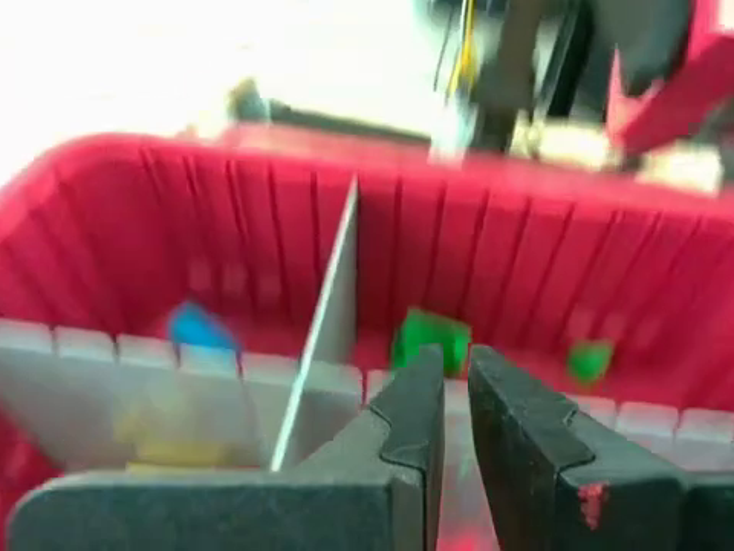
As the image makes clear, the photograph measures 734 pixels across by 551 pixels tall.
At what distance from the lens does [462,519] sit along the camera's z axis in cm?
36.2

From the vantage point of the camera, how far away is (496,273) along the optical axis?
16.22 inches

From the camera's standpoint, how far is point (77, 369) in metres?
0.284

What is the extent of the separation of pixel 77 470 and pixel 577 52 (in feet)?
5.562

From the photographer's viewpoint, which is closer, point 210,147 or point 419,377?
point 419,377

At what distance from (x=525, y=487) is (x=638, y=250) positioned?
0.365 m

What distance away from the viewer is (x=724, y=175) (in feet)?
2.252

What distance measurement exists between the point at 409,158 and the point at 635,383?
314mm

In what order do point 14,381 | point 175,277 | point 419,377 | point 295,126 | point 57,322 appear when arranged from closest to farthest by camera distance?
point 419,377 < point 14,381 < point 57,322 < point 175,277 < point 295,126

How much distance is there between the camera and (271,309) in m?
0.495

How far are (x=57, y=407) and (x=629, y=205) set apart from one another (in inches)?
15.97

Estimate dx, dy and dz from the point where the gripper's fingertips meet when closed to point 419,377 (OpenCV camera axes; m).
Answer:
(-0.011, -0.002, -0.021)

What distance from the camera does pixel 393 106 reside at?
0.793m

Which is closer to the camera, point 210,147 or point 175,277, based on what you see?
point 210,147

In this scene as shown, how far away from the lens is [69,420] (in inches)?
13.18

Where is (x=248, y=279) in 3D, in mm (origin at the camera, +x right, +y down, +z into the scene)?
(-107, 4, 466)

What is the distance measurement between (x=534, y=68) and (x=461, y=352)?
13.25 inches

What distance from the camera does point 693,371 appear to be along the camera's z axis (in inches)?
17.07

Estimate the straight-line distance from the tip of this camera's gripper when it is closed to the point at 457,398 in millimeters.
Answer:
154

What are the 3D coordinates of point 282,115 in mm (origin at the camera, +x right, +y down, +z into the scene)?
(-124, -237, 749)

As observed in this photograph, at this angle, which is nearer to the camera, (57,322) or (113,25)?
(57,322)

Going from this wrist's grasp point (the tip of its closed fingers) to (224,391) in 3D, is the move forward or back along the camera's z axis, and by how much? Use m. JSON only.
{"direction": "forward", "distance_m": 0.170}

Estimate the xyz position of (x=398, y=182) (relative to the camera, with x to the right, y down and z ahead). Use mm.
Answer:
(23, -67, 360)

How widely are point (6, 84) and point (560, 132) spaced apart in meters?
0.797

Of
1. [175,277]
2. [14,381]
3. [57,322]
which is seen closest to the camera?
[14,381]

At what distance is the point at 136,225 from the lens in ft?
1.389

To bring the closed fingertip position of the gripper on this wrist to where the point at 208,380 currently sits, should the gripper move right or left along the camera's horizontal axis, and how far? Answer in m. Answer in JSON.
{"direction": "left", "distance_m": 0.104}
